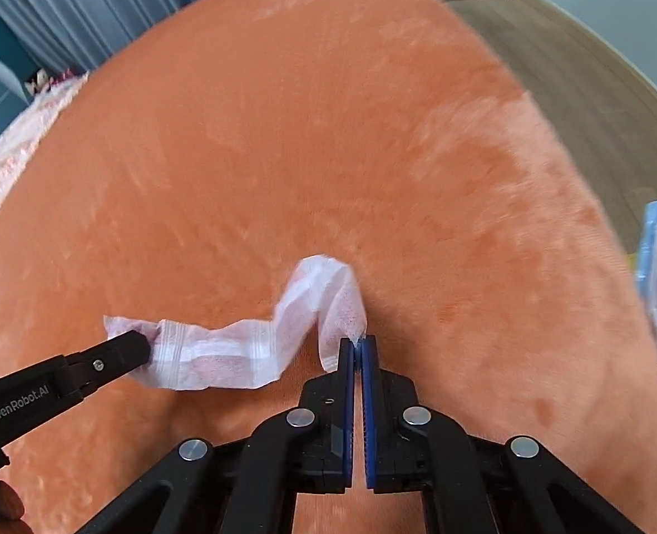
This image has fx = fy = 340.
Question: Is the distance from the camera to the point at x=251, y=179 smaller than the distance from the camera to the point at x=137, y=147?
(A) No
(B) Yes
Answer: B

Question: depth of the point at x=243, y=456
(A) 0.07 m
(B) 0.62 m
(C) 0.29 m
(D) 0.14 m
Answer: A

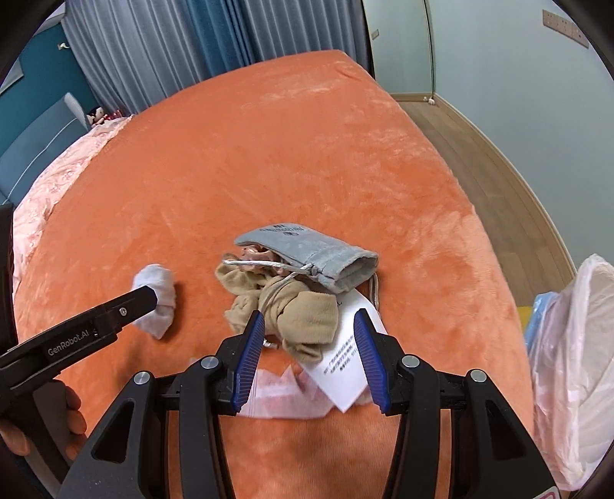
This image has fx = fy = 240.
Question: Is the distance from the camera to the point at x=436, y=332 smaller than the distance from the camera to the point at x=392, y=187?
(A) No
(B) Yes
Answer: B

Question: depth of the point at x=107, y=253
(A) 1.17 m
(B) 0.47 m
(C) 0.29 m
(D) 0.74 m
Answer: C

